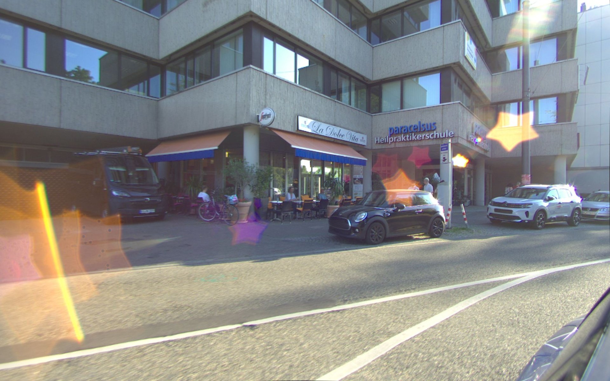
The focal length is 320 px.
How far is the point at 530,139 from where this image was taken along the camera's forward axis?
57.7ft

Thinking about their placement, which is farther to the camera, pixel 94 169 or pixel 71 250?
pixel 94 169

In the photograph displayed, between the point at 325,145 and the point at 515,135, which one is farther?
the point at 515,135

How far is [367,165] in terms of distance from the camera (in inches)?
762

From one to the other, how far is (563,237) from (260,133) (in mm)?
11067

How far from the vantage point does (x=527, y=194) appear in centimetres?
1275

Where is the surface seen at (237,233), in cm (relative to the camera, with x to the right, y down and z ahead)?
(-190, 135, 942)

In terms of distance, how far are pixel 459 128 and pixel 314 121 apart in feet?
24.4

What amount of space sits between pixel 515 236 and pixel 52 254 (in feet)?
40.1

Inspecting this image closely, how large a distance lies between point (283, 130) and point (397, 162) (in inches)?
607

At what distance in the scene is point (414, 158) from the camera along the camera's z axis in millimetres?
25013

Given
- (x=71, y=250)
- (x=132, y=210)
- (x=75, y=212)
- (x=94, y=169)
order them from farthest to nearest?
1. (x=75, y=212)
2. (x=94, y=169)
3. (x=132, y=210)
4. (x=71, y=250)

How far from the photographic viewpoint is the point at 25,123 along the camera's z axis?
12121 mm

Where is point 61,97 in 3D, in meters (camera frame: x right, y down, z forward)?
(-9.70, -3.46, 12.75)

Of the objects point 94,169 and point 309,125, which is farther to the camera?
point 309,125

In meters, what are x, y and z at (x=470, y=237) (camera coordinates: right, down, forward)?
(5.07, 1.46, 9.44)

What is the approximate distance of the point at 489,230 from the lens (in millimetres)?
10959

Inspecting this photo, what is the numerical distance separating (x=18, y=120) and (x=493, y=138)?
2684 centimetres

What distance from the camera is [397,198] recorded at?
33.1 ft

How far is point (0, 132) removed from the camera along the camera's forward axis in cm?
1277

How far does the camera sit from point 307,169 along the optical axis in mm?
19167

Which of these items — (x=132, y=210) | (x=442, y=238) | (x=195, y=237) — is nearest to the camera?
(x=195, y=237)

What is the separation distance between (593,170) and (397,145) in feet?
84.1
